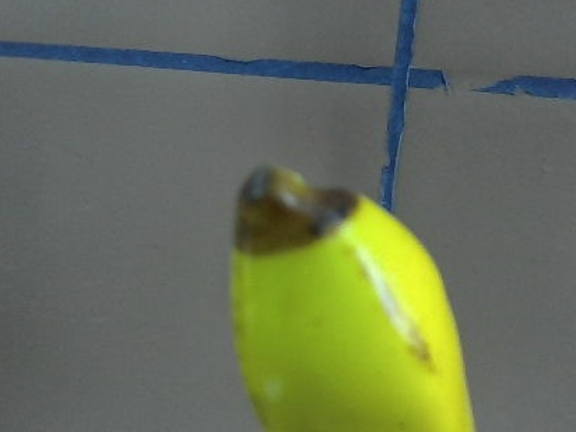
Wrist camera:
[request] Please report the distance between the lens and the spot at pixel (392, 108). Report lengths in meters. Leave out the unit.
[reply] 0.350
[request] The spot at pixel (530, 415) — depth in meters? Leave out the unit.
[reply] 0.327
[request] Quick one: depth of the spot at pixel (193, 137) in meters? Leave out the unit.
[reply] 0.401
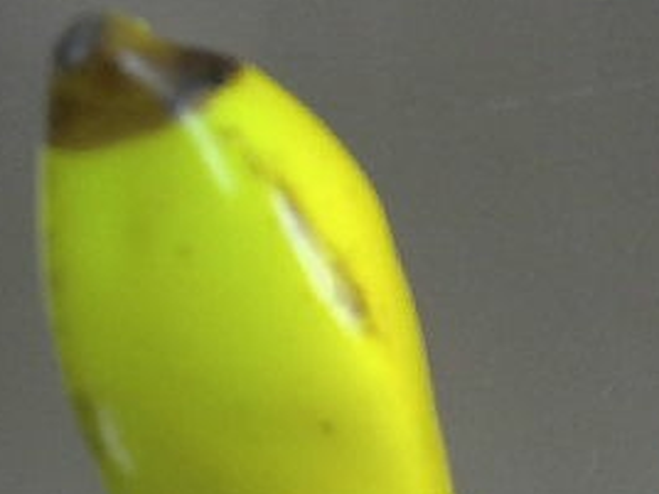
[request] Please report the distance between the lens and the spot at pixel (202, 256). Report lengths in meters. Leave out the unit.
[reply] 0.104
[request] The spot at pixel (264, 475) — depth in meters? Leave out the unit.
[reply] 0.112
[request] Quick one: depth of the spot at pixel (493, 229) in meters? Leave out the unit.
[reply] 0.365
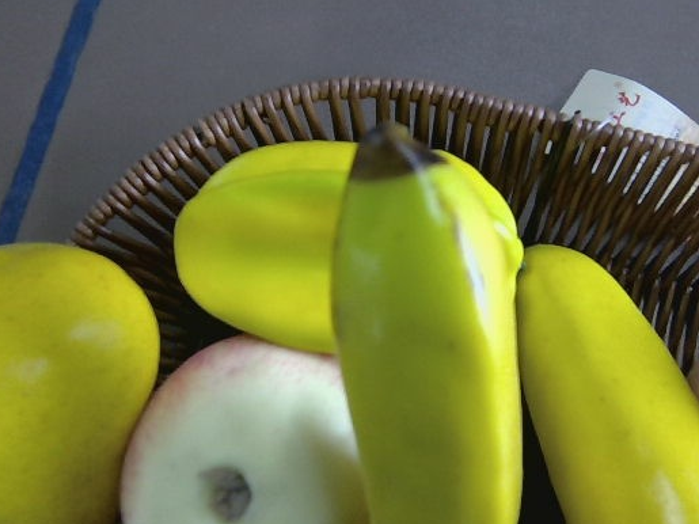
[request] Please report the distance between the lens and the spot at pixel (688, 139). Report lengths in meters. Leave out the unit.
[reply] 0.231
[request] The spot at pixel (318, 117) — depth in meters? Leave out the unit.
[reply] 0.209
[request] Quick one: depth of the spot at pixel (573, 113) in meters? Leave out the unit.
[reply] 0.237
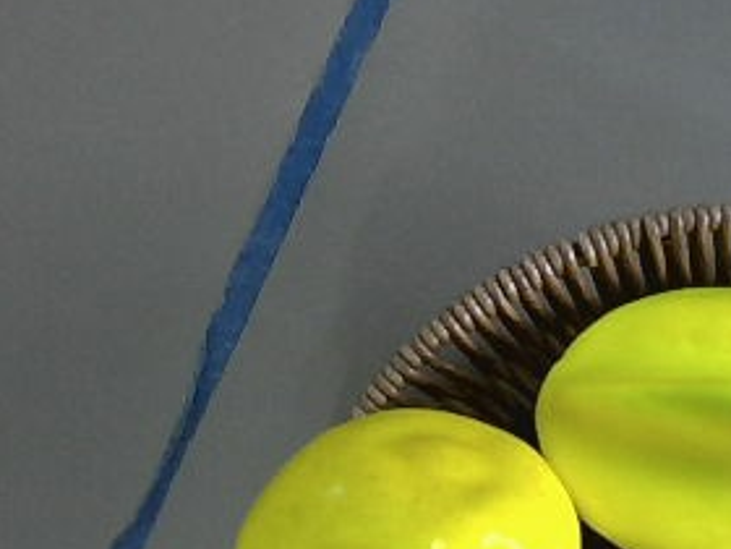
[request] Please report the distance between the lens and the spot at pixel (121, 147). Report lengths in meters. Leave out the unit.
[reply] 0.355
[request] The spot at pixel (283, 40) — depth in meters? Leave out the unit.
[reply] 0.348
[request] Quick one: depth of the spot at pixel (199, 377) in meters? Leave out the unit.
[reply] 0.351
